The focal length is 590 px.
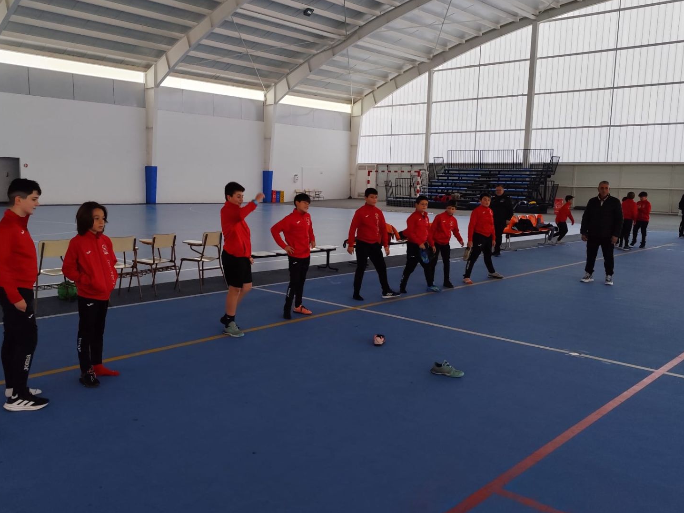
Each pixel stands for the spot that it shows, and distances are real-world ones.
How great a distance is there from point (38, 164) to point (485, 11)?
25.3 metres

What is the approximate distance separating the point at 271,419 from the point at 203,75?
32794mm

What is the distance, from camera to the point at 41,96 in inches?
1118

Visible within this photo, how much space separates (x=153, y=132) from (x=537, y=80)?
2245 cm

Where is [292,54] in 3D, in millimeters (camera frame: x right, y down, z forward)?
(-2868, -11755, 34500)

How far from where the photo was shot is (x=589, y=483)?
396cm

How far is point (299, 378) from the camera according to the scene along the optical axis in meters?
5.76

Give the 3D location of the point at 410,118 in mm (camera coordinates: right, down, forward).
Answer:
(4718, -9578, 41586)

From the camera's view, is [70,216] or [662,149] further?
[662,149]

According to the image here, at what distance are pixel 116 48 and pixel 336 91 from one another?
16372mm

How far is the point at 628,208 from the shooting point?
17.7m

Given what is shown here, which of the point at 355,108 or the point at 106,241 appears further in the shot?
the point at 355,108

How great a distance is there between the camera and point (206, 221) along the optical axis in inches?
870

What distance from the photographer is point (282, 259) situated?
13.8 metres

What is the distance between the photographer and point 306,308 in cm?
865

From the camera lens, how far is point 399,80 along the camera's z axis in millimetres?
41150

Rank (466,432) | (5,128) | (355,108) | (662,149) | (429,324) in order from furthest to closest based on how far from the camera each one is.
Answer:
(355,108), (662,149), (5,128), (429,324), (466,432)

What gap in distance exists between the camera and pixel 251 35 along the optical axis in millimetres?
30961

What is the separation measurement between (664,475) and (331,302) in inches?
228

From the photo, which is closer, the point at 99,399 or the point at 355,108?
the point at 99,399

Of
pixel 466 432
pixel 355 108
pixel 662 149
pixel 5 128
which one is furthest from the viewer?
pixel 355 108

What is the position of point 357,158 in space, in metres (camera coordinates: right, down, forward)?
(1.13, -7.40, 44.91)

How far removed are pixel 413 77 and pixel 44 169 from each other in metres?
23.9
